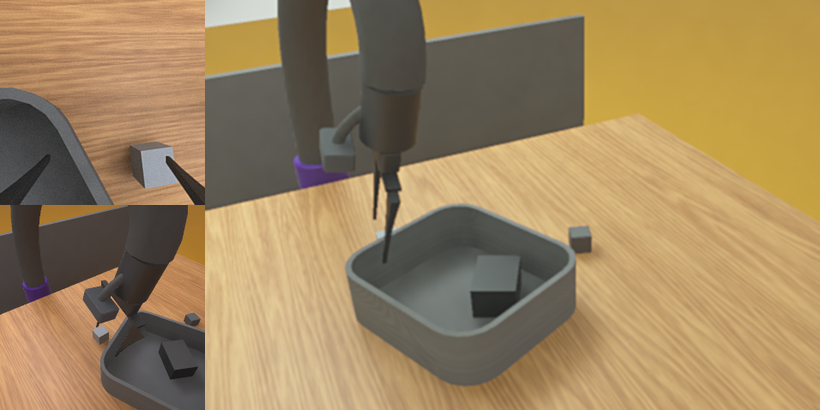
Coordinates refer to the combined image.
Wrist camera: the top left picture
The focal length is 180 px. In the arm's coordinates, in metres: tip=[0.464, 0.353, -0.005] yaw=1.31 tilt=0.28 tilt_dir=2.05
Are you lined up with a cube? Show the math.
Cube: pixel (151, 164)
Spot straight below the gripper: (96, 144)
Error right in the picture ≈ 0.046 m
Error up in the picture ≈ -0.014 m
Picture right, in the arm's axes = (cos(yaw), sin(yaw)) = (cos(1.31), sin(1.31)) = (0.258, 0.966)
Picture up, in the arm's axes = (-sin(yaw), cos(yaw)) = (-0.966, 0.258)
Move = error right × picture right + error up × picture up = 0.046 × (0.258, 0.966) + (-0.014) × (-0.966, 0.258) = (0.025, 0.041) m
Target = tip + move = (0.464, 0.353) + (0.025, 0.041) = (0.489, 0.394) m
Length of the move = √(0.025² + 0.041²) = 0.048 m
Lined up (within 0.02 m)? 0.048 ≥ 0.02, so no
